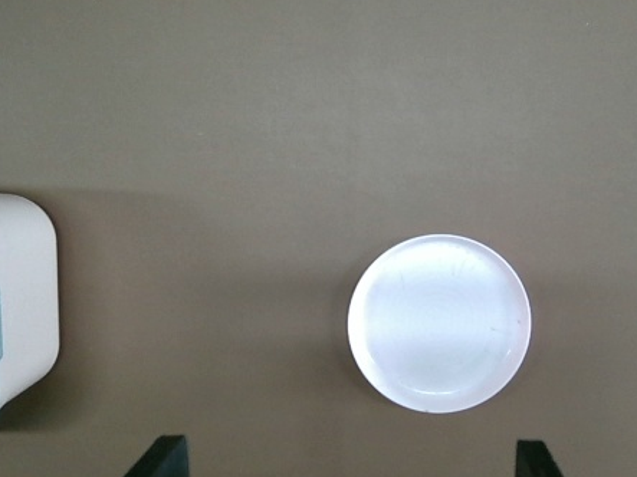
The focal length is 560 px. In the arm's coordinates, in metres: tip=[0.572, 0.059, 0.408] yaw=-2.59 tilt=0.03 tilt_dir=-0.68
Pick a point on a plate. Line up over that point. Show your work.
Plate: at (440, 313)
Spot straight below the gripper: (384, 275)
Gap right in the image ≈ 0.056 m
Gap up in the image ≈ -0.042 m
Image right, in the arm's axes = (cos(yaw), sin(yaw)) = (cos(-2.59), sin(-2.59)) = (-0.852, -0.524)
Image up, in the arm's axes = (-sin(yaw), cos(yaw)) = (0.524, -0.852)
Move = gap right * image right + gap up * image up = 0.056 * (-0.852, -0.524) + (-0.042) * (0.524, -0.852) = (-0.070, 0.006) m
Goal = tip + move = (0.572, 0.059) + (-0.070, 0.006) = (0.502, 0.065) m
Distance to move = sqrt((-0.070)^2 + 0.006^2) = 0.070 m
Lined up to begin with (within 0.02 m)? 0.070 >= 0.02, so no
